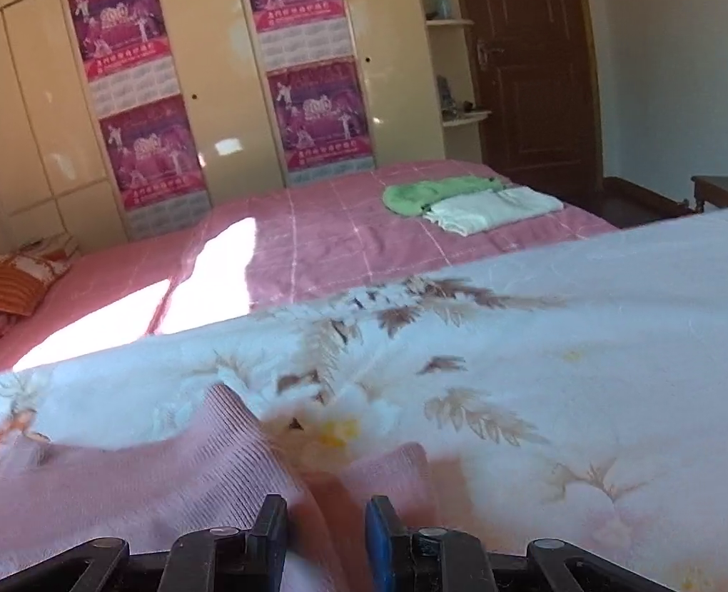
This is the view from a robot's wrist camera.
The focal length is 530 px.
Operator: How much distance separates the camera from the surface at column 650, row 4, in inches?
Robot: 83.9 in
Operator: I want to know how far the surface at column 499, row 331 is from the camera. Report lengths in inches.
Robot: 10.0 in
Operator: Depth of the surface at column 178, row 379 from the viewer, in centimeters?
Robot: 26.1 cm
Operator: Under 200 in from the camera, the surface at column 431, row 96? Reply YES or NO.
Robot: YES
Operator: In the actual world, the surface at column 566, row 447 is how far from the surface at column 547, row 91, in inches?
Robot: 117.2 in
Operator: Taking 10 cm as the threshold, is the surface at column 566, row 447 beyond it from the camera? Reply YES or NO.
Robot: YES
